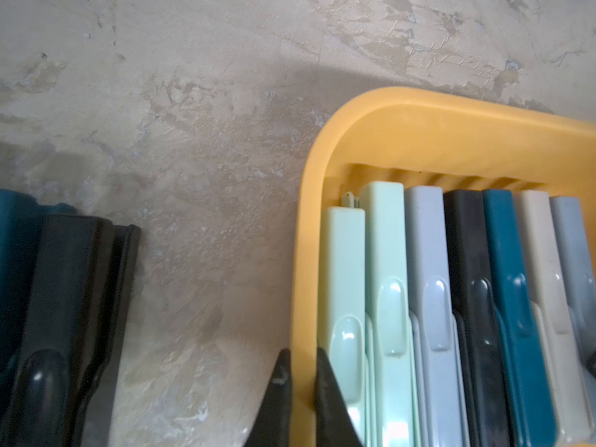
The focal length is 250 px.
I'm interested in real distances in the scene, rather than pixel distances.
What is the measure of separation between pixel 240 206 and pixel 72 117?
10.1 cm

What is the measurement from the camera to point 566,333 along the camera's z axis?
14.2 centimetres

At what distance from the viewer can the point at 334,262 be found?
0.381 ft

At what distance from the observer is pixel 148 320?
0.134m

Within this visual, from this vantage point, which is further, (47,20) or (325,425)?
(47,20)

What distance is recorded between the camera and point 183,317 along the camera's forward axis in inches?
5.41

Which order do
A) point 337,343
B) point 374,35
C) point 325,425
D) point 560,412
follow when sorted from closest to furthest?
point 325,425 → point 337,343 → point 560,412 → point 374,35

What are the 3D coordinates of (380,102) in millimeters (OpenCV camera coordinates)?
(34, -47, 101)

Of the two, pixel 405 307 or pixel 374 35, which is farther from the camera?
pixel 374 35

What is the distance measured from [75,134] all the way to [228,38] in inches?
4.20

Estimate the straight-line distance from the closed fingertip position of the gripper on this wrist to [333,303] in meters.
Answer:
0.026

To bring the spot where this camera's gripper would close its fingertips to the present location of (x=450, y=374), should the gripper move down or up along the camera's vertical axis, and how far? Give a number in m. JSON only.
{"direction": "down", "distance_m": 0.022}

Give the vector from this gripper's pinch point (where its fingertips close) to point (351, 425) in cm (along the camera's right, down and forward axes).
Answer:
(0.9, -0.2, -3.4)

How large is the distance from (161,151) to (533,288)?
23.5 centimetres

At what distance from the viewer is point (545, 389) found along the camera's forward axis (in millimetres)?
133

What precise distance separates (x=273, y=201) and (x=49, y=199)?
0.377ft

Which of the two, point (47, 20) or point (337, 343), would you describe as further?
point (47, 20)

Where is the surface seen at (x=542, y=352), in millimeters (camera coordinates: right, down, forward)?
(141, 70, 140)

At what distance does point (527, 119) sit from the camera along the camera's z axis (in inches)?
4.50

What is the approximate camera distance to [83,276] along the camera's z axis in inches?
4.11

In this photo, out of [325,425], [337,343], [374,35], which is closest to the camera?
[325,425]

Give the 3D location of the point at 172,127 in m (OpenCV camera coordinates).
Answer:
(-0.074, -0.054, 0.151)

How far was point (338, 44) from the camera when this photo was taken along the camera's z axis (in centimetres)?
18.5

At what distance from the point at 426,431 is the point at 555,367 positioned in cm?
8.9

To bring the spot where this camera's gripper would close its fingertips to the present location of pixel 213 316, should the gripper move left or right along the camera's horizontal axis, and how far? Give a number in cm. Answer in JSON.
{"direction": "left", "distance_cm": 5.0}

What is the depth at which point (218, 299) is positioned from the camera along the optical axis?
142mm

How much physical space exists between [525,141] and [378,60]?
0.117 m
